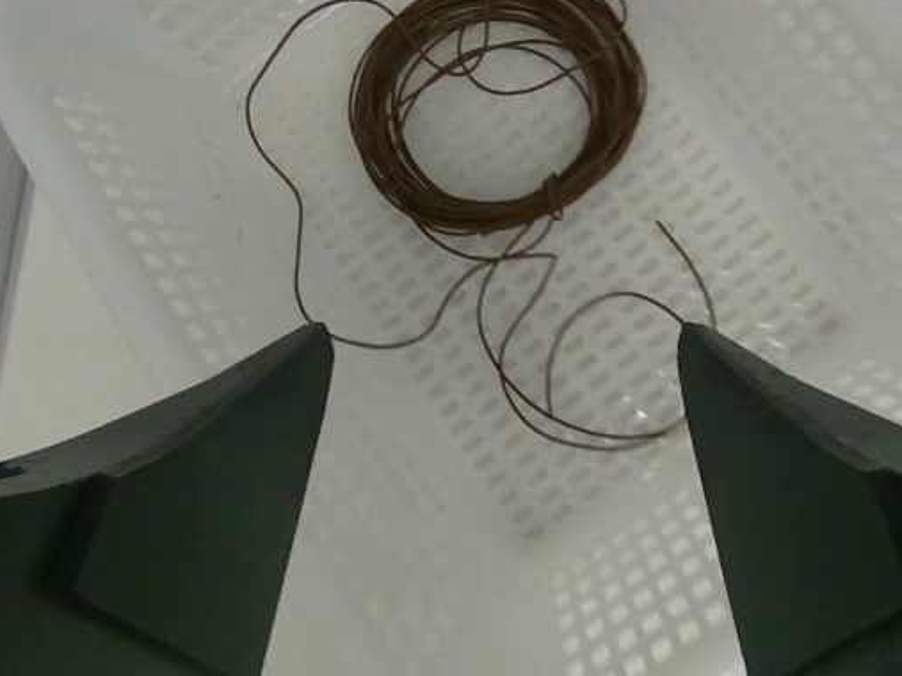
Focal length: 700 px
> What's the z-distance of the white perforated plastic basket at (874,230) from the camera?
0.265 m
> My fingers vs the white perforated plastic basket: how far apart, left to right?
0.155 m right
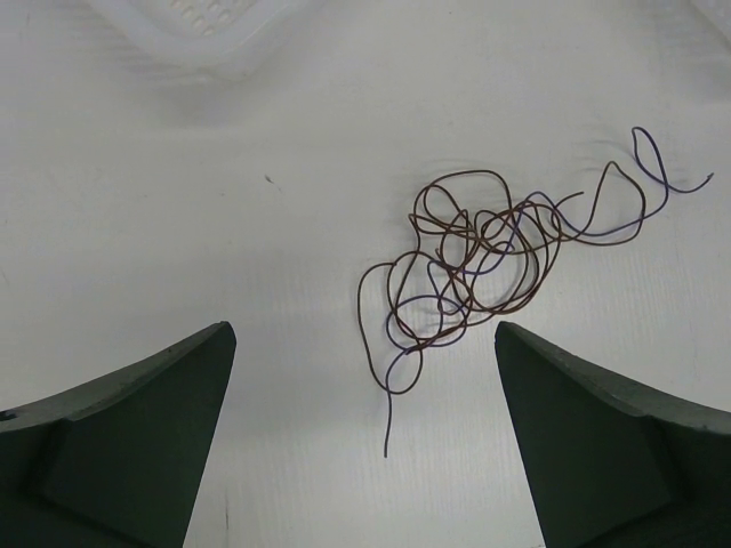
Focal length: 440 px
> What's the z-distance of the white perforated plastic basket at (226,37) from the camera?
0.311 m
> My fingers vs the white perforated plastic basket at (226,37): how far apart, left to right?
0.086 m left
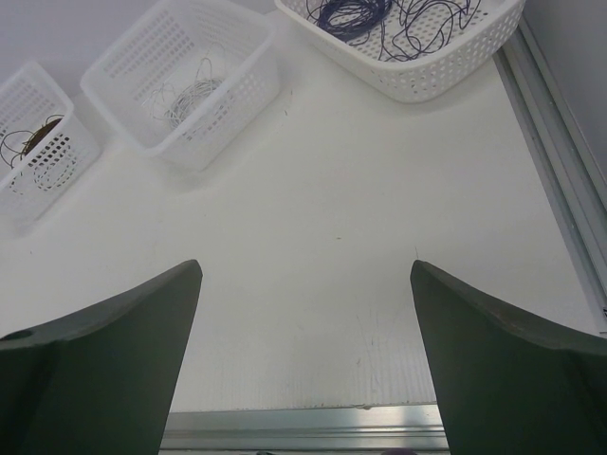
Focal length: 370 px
> What's the z-distance of the white perforated plastic basket at (420,80) from the camera?
0.438 m
> My fingers vs the white perforated plastic basket at (420,80): how far apart, left to right?
0.136 m right
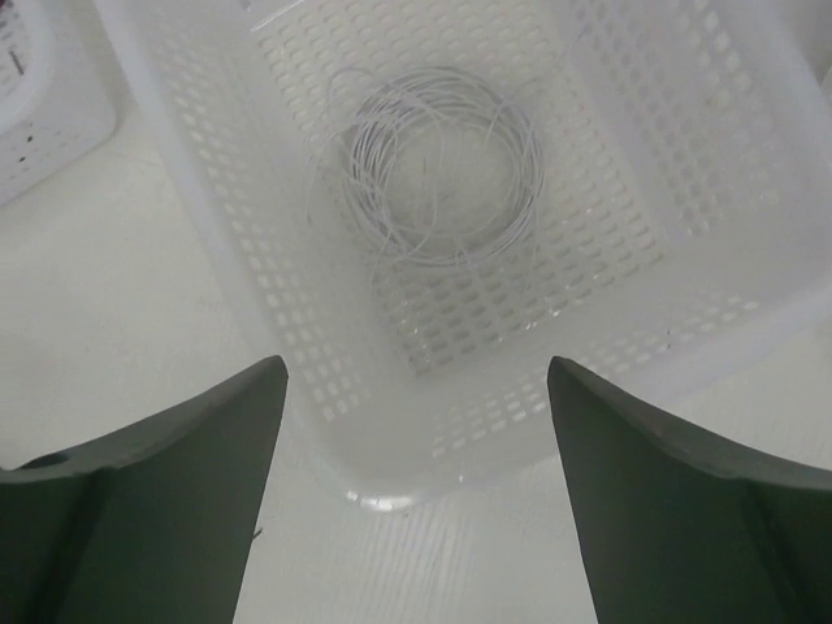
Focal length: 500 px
> What's the z-distance of the white perforated plastic basket at (683,233) from the camera?
0.296 m
> My fingers vs the white perforated plastic basket at (683,233): how far apart, left to right?
0.157 m right
